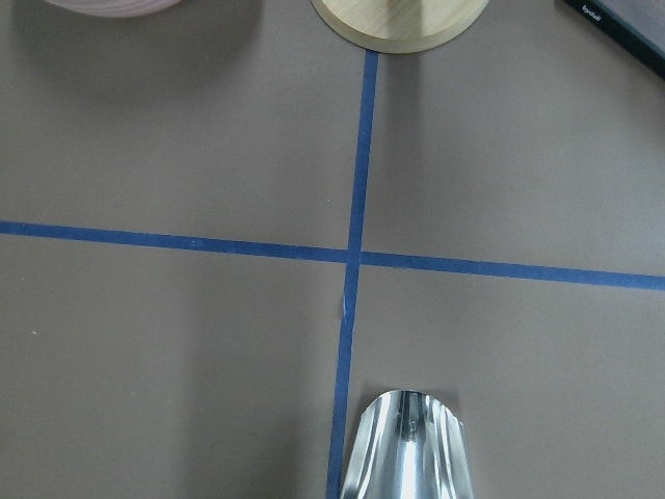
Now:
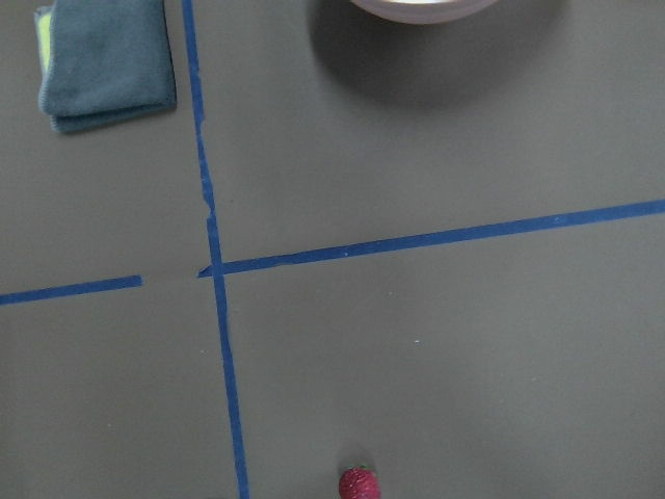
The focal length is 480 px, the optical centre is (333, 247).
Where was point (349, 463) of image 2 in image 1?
out of view
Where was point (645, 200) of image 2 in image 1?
[276, 242]
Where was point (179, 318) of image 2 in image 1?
out of view
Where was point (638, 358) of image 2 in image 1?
[232, 392]
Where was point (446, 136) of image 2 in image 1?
[113, 135]
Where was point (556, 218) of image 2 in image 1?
[193, 241]
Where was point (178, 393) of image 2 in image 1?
out of view
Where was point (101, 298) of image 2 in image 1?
out of view
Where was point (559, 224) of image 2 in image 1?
[194, 247]
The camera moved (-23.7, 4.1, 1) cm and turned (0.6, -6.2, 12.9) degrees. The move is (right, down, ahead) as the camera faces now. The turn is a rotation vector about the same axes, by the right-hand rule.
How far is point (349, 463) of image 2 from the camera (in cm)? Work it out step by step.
In image 1: out of view, so can't triangulate
Depth by eye ≈ 39.1 cm
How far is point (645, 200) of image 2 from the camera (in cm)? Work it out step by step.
In image 1: (276, 242)
Lens distortion: small
Corrected for the turn = (276, 242) rotated by (-0.6, 6.2, -12.9) degrees = (329, 254)
Disparity in x = 329 − 645 = -316 px
Pixels from centre = 329 − 333 = -4 px
Depth = (focal length × move right − pixels from centre × move ahead) / disparity = (480 × (-23.7) − (-4) × 1) / (-316) = (-11376 − (-4)) / (-316) = -11372 / (-316) = 36.0 cm
